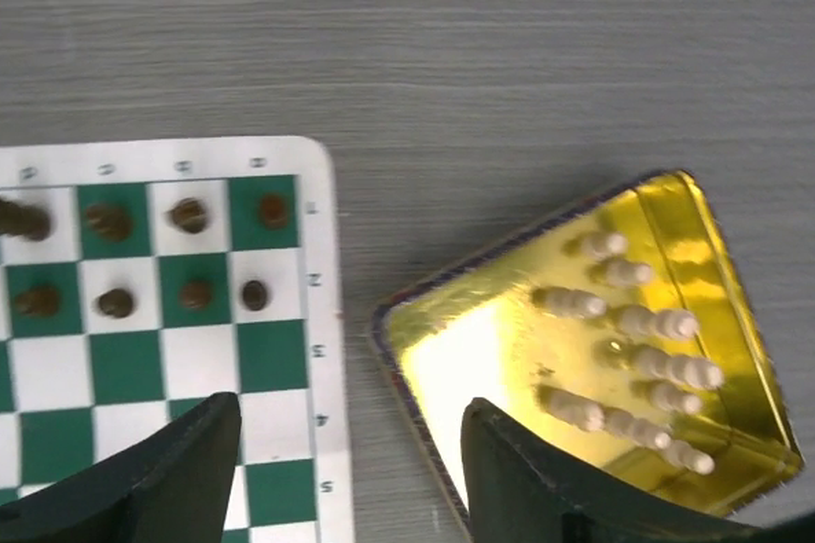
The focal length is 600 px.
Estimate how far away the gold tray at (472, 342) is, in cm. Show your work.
Real size ≈ 17.3 cm
Edge pixels: (428, 458), (752, 314)
Size in the image = √((752 - 428)² + (458 - 314)²) = 355 px
Depth = focal length × real size / size in the image = 600 × 17.3 / 355 = 29.2 cm
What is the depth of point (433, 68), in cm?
31.1
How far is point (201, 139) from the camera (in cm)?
29.8
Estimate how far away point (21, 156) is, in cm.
28.8
